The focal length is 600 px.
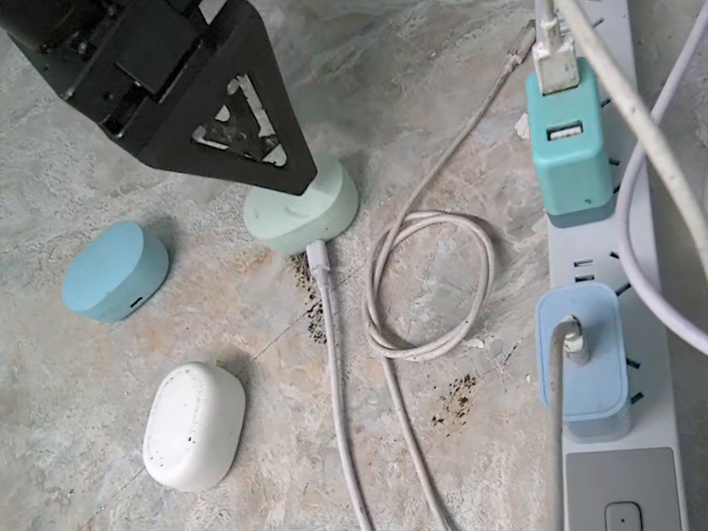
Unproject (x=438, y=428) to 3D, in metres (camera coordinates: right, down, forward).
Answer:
(0.040, 0.070, 0.266)

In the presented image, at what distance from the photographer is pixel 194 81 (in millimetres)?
247

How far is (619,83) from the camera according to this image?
0.111m

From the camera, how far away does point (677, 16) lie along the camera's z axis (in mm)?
300

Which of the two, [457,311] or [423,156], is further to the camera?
[423,156]

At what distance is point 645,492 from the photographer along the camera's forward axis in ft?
0.615

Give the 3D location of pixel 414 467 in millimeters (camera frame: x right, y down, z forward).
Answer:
(29, 86, 263)

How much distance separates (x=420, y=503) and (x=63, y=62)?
20.8 centimetres

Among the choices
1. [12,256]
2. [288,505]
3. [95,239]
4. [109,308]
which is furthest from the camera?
[12,256]

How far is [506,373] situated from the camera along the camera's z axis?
0.262 m

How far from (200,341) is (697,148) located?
27.3 cm

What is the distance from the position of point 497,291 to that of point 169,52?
0.160 meters

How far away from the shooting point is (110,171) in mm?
445

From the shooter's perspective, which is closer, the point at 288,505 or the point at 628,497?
the point at 628,497

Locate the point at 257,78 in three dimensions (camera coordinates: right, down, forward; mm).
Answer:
(-36, -68, 266)

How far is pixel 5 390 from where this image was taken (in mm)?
403

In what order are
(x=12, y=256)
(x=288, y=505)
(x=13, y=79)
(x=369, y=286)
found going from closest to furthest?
(x=288, y=505) → (x=369, y=286) → (x=12, y=256) → (x=13, y=79)

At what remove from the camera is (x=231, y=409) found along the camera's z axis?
30.5 centimetres

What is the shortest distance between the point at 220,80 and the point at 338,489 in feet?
0.555

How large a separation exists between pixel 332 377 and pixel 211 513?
88mm

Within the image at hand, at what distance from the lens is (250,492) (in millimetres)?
296

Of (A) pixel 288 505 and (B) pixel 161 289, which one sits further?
(B) pixel 161 289

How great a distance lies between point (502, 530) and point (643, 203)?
0.457 feet
